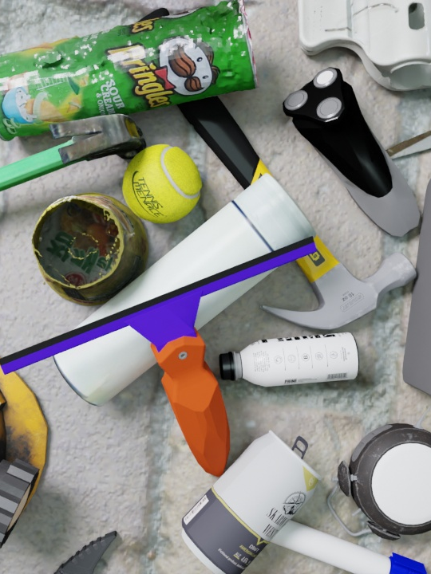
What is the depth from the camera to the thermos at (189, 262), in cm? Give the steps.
Edges: (68, 384), (294, 200)
Physical size across the view ≈ 23.6 cm
Size in pixels = √((294 - 68)² + (384 - 200)²) = 291 px
Focal length ≈ 730 px
Distance from the camera = focal length × physical size / size in pixels = 730 × 23.6 / 291 = 59.2 cm
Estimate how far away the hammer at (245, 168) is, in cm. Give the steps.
Edges: (178, 107), (393, 289)
Physical size across the view ≈ 24.6 cm
Size in pixels = √((393 - 178)² + (289 - 107)²) = 282 px
Distance from the camera = focal length × physical size / size in pixels = 730 × 24.6 / 282 = 63.7 cm
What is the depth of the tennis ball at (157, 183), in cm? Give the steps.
Edges: (122, 183), (202, 183)
Physical size across the view ≈ 6.7 cm
Size in pixels = 202 - 122 = 80 px
Distance from the camera = focal length × physical size / size in pixels = 730 × 6.7 / 80 = 61.1 cm
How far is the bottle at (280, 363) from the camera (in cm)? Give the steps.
Edges: (219, 367), (358, 355)
Physical size across the view ≈ 11.9 cm
Size in pixels = √((358 - 219)² + (367 - 355)²) = 140 px
Distance from the camera = focal length × physical size / size in pixels = 730 × 11.9 / 140 = 62.0 cm
